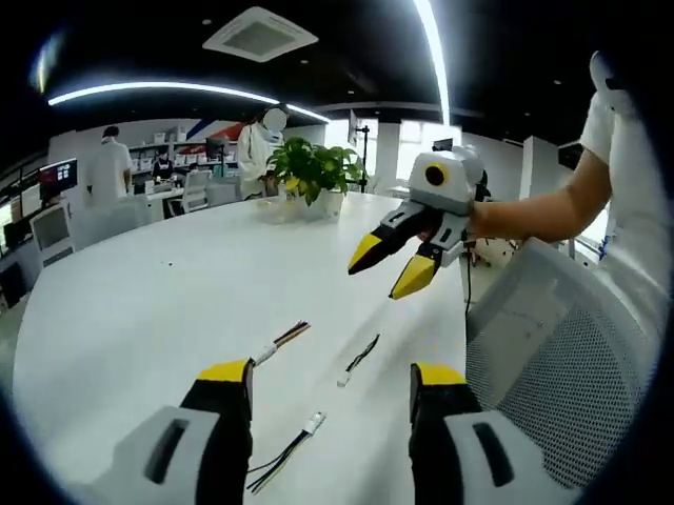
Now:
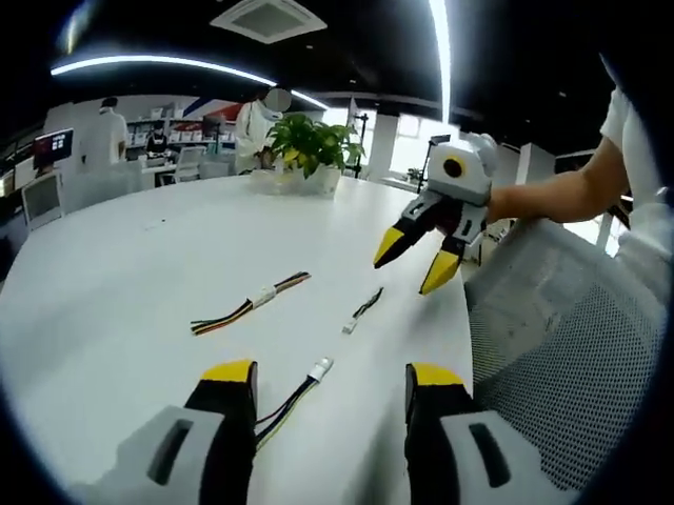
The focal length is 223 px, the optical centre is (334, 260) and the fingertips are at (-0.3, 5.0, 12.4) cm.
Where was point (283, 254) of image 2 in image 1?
[290, 288]
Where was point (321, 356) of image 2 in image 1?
[314, 412]
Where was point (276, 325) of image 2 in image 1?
[275, 382]
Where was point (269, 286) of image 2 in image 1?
[269, 343]
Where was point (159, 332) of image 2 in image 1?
[173, 386]
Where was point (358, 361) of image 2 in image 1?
[349, 414]
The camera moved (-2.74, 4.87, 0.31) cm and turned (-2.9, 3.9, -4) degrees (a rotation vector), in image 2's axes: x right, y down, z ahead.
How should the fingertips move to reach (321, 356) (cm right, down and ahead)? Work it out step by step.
In image 1: (314, 412)
Lens distortion: too large to triangulate
Estimated depth ≈ 17.0 cm
Right of the camera ≈ -1.1 cm
Down from the camera ≈ 7.9 cm
From the fingertips = (right, down, depth) - fingertips = (-1.1, 7.9, 17.0) - (-0.3, 5.0, 12.4) = (-0.8, 2.9, 4.6) cm
Between the fingers? no
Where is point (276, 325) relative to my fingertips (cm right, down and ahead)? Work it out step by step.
In image 1: (275, 382)
Lens distortion: too large to triangulate
Estimated depth ≈ 19.4 cm
Right of the camera ≈ -5.4 cm
Down from the camera ≈ 6.0 cm
From the fingertips = (right, down, depth) - fingertips = (-5.4, 6.0, 19.4) - (-0.3, 5.0, 12.4) = (-5.1, 1.0, 7.0) cm
Between the fingers? no
